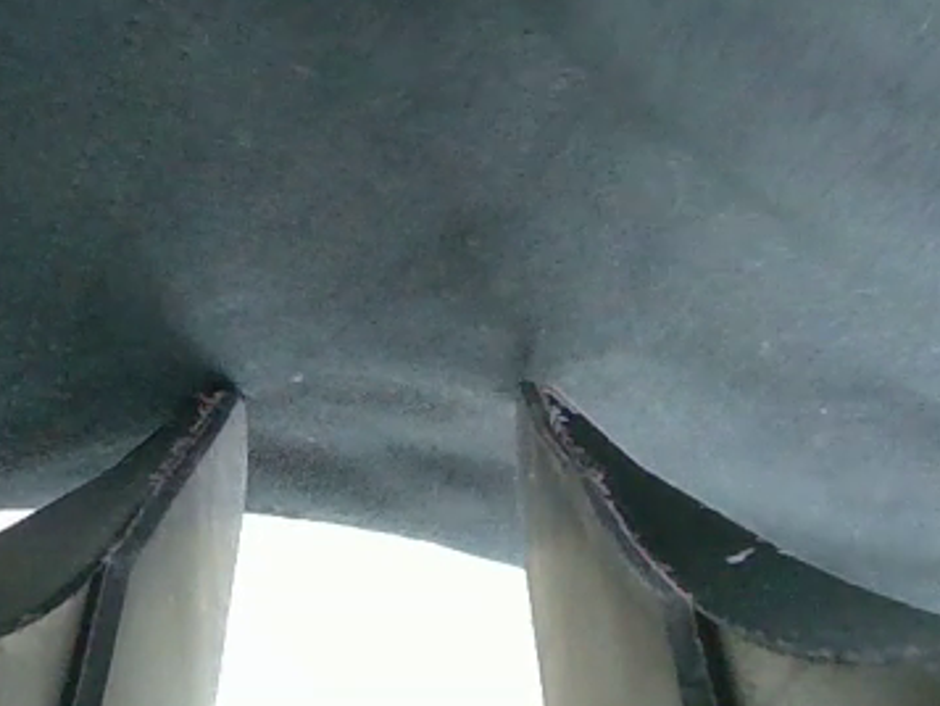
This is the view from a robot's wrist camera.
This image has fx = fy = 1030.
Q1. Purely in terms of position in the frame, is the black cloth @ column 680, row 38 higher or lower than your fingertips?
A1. higher

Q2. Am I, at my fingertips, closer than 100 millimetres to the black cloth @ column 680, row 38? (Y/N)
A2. Y

